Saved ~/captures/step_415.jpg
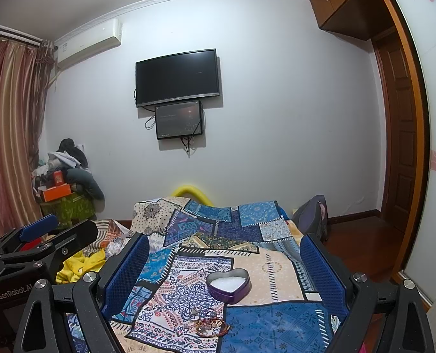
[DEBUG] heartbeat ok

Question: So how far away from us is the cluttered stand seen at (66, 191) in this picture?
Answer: Approximately 133 cm

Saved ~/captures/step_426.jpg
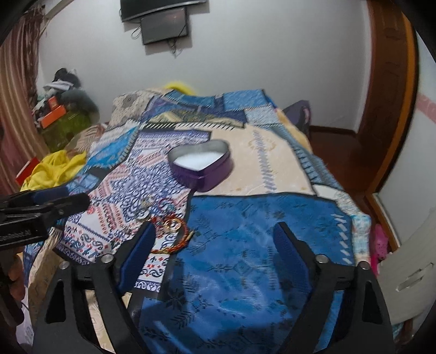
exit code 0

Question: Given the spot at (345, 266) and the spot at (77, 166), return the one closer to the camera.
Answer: The spot at (345, 266)

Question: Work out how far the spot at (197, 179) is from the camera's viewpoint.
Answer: Approximately 22 cm

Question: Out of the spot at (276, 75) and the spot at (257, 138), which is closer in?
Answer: The spot at (257, 138)

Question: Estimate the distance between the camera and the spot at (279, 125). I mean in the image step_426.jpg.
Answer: Approximately 55 cm

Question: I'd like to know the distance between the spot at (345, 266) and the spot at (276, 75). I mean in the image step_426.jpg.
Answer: Approximately 159 cm

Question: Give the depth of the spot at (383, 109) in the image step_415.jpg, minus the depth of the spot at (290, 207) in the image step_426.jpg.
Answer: 127 cm

